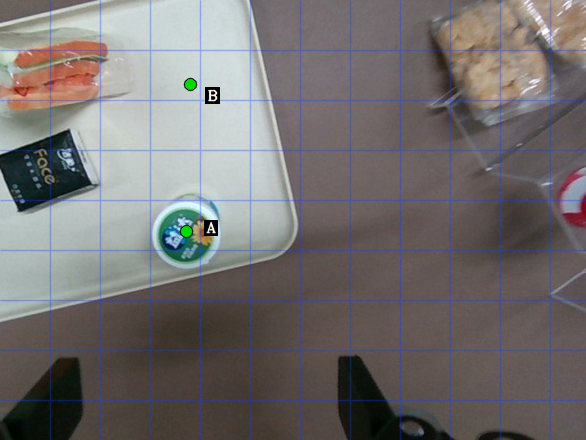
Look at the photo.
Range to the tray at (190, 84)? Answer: I'd say 41.2 cm.
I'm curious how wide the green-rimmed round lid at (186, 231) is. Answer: Best guess: 5.1 cm.
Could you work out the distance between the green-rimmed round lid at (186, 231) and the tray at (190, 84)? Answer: Roughly 15.3 cm in a straight line.
